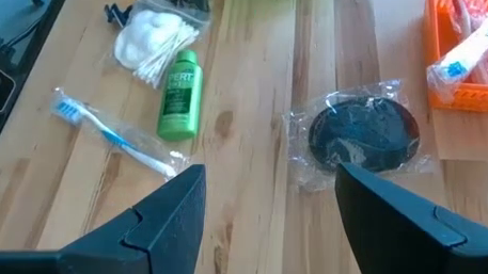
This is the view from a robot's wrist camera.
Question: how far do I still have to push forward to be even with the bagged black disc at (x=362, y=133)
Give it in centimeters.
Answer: 18.4 cm

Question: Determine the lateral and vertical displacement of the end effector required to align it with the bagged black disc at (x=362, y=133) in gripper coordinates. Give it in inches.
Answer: 3.7 in to the right, 2.6 in down

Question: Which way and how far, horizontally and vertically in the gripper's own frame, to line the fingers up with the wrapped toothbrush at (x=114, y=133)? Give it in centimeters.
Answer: 14.0 cm to the left, 8.3 cm down

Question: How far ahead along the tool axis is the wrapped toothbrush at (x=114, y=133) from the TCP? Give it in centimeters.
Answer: 22.0 cm

